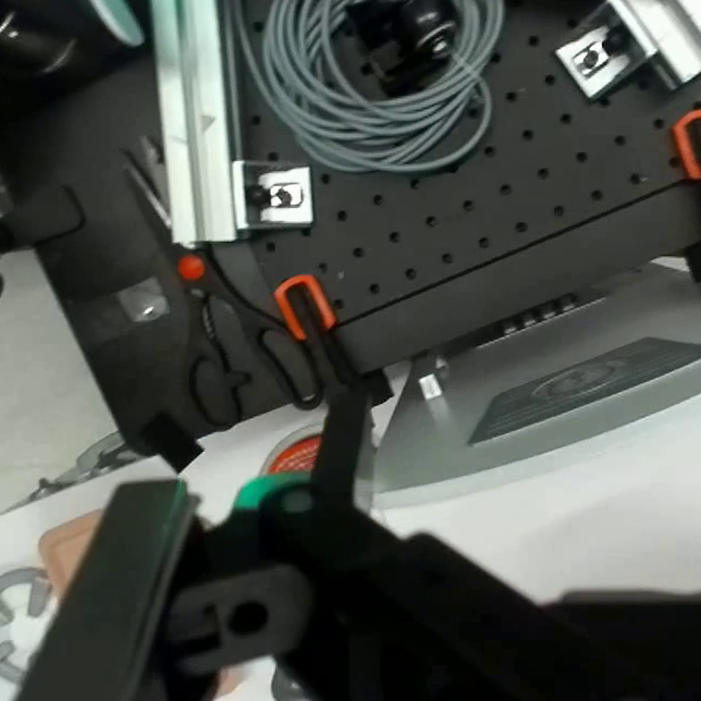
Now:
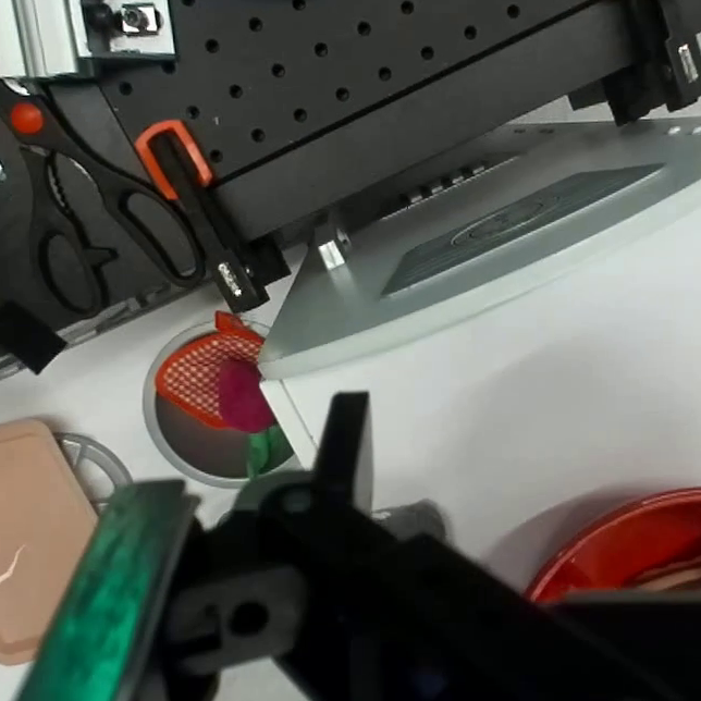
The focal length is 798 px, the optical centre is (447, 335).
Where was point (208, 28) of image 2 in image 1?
[340, 202]
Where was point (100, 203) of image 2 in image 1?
[242, 336]
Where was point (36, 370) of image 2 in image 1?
[177, 470]
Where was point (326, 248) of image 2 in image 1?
[425, 381]
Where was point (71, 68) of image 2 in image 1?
[230, 236]
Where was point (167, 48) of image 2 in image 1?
[306, 217]
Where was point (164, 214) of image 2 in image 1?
[293, 348]
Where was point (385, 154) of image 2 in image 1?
[481, 307]
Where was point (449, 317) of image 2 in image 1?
[517, 476]
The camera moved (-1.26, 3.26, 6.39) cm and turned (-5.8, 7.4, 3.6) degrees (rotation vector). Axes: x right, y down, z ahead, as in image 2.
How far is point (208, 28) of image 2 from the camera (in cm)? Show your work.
Same point in image 1: (340, 202)
Lens distortion: small
Without the rotation = (340, 202) rotated by (5.8, -7.4, -3.6) degrees = (218, 123)
Parallax in y = 123 - 28 = 95 px
Pixels from centre = 123 - 335 = -212 px
Depth = (focal length * move down - pixels from centre * move ahead) / parallax = (798 * 3.26 - (-212) * 6.39) / 95 = (2601.48 - (-1354.68)) / 95 = 3956.16 / 95 = 41.6 cm
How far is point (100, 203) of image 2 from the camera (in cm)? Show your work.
Same point in image 1: (242, 336)
Lens distortion: small
Without the rotation = (242, 336) rotated by (5.8, -7.4, -3.6) degrees = (124, 270)
Parallax in y = 270 - 203 = 67 px
Pixels from centre = 270 - 335 = -65 px
Depth = (focal length * move down - pixels from centre * move ahead) / parallax = (798 * 3.26 - (-65) * 6.39) / 67 = (2601.48 - (-415.35)) / 67 = 3016.83 / 67 = 45.0 cm
